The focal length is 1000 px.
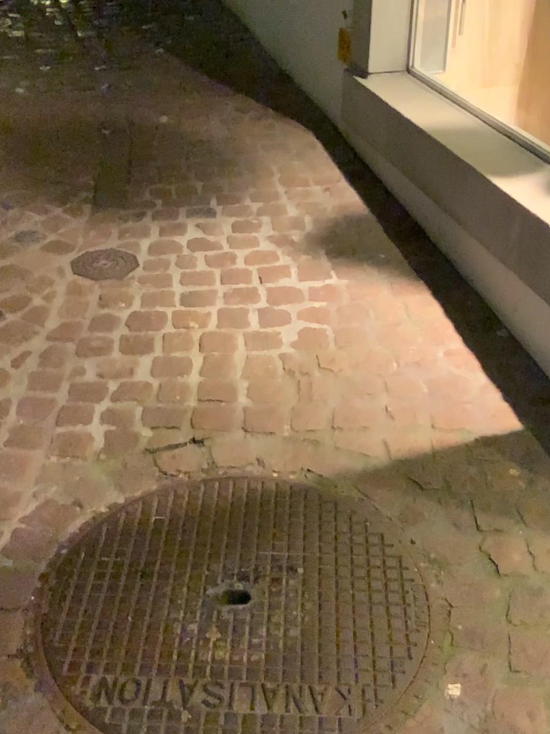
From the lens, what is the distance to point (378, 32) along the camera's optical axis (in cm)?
326

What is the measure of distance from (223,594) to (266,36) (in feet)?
10.7

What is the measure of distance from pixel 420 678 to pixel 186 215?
72.8 inches

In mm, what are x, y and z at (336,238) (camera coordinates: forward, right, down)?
(2983, 183, -385)

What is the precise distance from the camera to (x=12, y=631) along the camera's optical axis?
67.8 inches

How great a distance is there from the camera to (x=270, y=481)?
2.07m

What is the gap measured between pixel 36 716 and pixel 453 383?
122 cm

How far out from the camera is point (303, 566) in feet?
6.11

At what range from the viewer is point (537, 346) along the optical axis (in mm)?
2384

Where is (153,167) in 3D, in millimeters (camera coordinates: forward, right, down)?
(3425, -421, -689)

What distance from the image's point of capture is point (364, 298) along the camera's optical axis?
8.78 ft

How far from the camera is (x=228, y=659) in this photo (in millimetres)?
1671

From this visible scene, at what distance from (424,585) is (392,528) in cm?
16

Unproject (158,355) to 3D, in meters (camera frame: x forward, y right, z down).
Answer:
(2.45, -0.29, -0.03)

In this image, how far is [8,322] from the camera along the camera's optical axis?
2.54 meters

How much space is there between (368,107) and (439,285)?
0.80 meters

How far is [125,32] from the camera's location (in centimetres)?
482

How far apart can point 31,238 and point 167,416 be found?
3.21 feet
